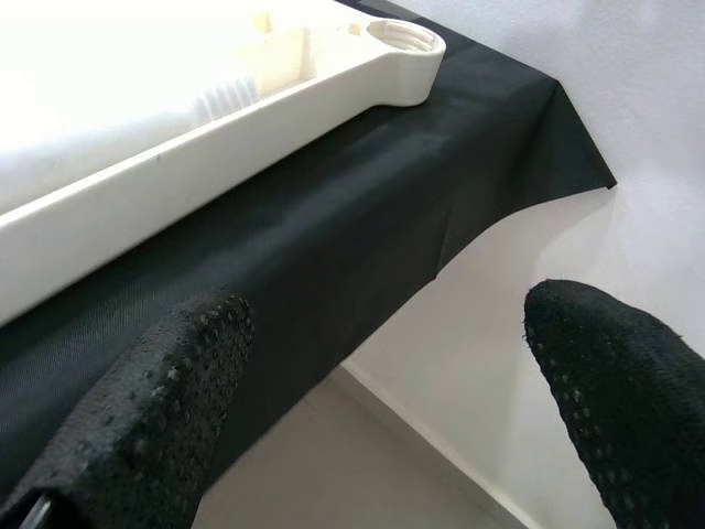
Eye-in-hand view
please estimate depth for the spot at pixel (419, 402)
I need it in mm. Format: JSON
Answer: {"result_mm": 775}
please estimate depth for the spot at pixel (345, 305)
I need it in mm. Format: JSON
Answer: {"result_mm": 245}
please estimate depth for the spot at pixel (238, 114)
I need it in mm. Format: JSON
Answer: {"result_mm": 199}
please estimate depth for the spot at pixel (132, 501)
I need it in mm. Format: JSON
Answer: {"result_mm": 57}
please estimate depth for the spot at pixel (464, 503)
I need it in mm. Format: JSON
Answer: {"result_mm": 798}
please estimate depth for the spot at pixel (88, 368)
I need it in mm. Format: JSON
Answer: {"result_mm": 152}
